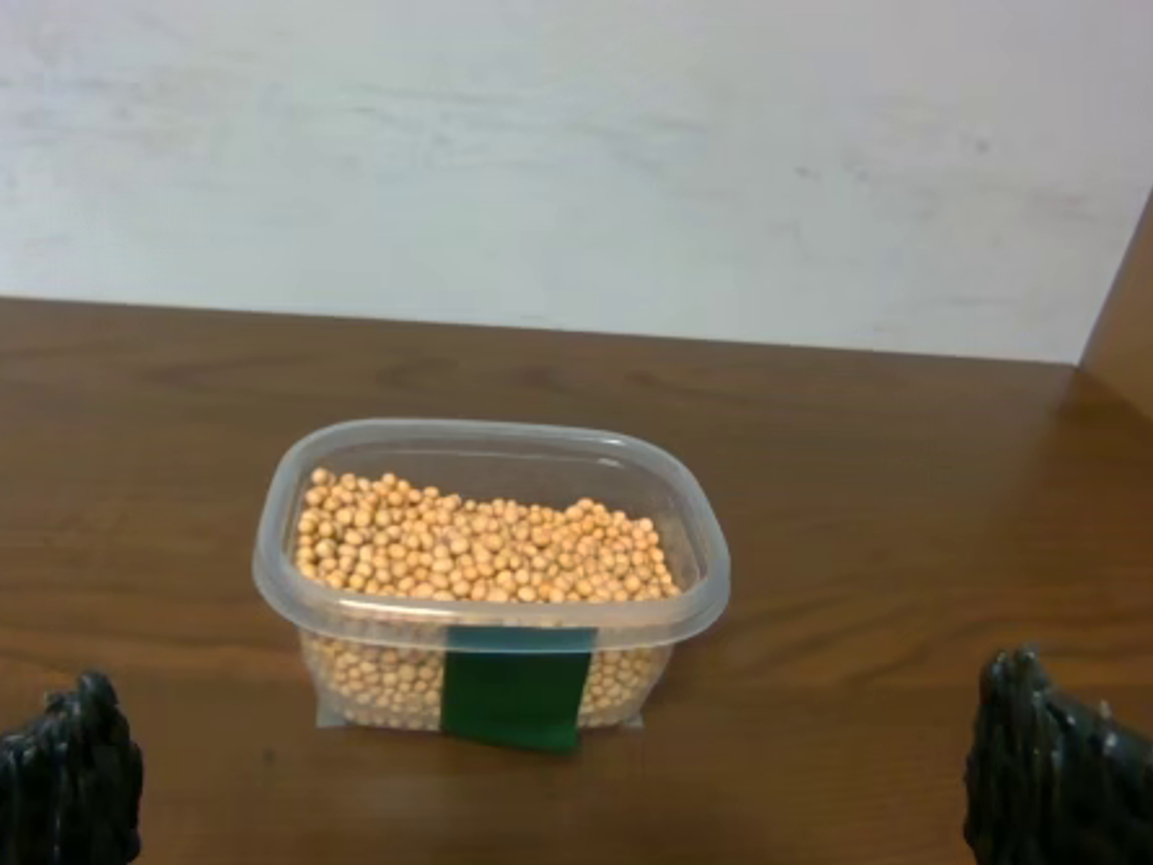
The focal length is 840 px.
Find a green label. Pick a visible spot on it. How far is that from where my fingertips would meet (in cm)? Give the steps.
Where the fingertips would meet: at (532, 771), depth ≈ 9.5 cm
Green label: at (509, 697), depth ≈ 27.9 cm
Ahead = object depth - fingertip depth = 27.9 - 9.5 = 18.4 cm
Right of the fingertips ≈ -0.8 cm
Down from the fingertips ≈ 4.3 cm
Straight-line distance = √(ahead² + right² + down²) = √(18.4² + (-0.8)² + 4.3²) = 18.9 cm
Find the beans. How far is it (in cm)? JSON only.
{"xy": [485, 550], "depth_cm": 30.9}
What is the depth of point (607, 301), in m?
0.622
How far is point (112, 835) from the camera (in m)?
0.091
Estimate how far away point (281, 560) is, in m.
0.266
